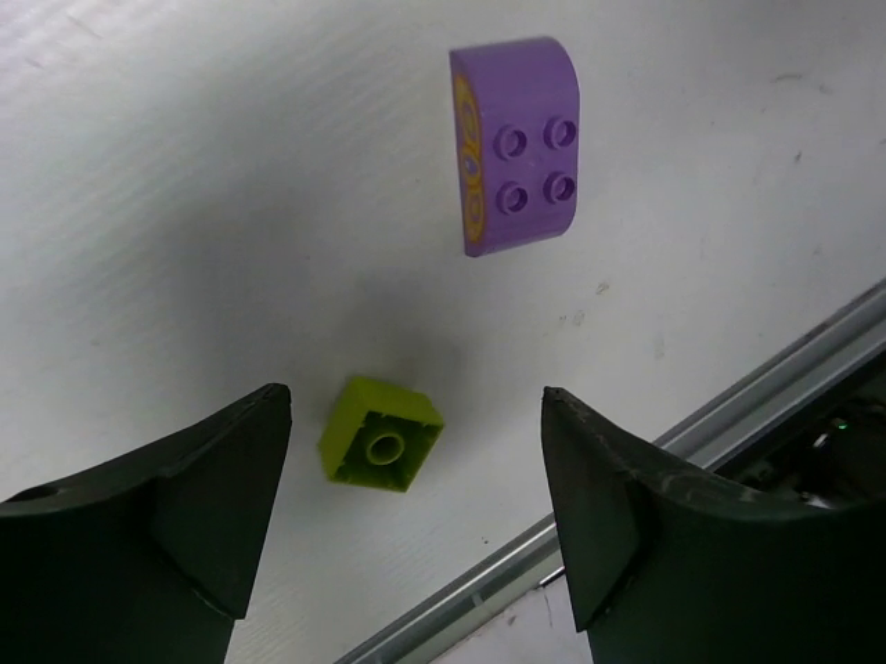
Which way should the end effector shift to line up with the purple brick at pixel <515, 89>, left or right?
Right
You're trying to reach the small lime square brick at pixel <382, 428>. Move left or right?
Left
How far is the small lime square brick at pixel <382, 428> beyond where the jaws currently end, along the gripper axis? Round it.
1 centimetre
